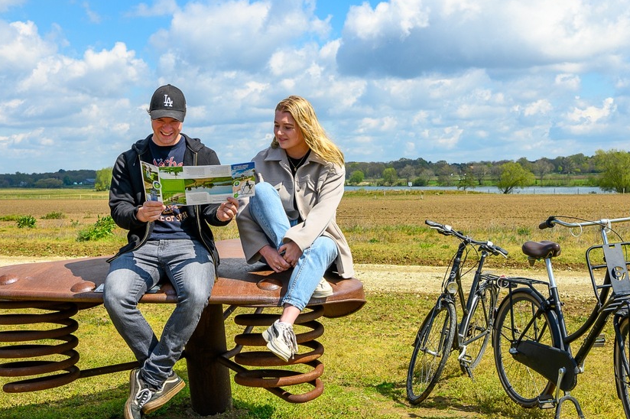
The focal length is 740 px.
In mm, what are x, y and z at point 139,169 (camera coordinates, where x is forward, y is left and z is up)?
(4980, 1185, 270)

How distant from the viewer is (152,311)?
1095 cm

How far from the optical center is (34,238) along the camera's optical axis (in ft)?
85.5

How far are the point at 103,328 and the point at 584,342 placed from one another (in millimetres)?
6231

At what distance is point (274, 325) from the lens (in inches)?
174

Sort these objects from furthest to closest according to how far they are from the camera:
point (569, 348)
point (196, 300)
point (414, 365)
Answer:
point (414, 365) → point (569, 348) → point (196, 300)

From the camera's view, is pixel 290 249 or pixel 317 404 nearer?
pixel 290 249

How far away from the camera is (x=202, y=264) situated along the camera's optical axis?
474cm

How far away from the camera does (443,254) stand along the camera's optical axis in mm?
19778

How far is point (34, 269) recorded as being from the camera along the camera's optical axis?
538 centimetres

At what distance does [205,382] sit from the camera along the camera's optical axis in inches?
224

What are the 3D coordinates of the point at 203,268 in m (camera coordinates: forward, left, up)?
(4.69, 0.71, -0.38)

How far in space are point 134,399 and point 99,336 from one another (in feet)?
15.6

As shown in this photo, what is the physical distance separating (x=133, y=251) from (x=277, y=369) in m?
1.25

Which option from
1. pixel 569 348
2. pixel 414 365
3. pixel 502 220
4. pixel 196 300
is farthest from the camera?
pixel 502 220

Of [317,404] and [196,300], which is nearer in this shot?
[196,300]

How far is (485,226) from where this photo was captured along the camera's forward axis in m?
35.1

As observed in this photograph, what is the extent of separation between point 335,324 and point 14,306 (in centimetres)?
561

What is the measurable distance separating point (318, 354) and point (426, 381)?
1.68m

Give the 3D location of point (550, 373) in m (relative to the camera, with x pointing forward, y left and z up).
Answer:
(5.46, -1.72, -1.20)

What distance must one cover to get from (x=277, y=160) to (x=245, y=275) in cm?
82

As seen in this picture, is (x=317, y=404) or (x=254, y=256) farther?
(x=317, y=404)

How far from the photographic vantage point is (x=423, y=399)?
607 centimetres
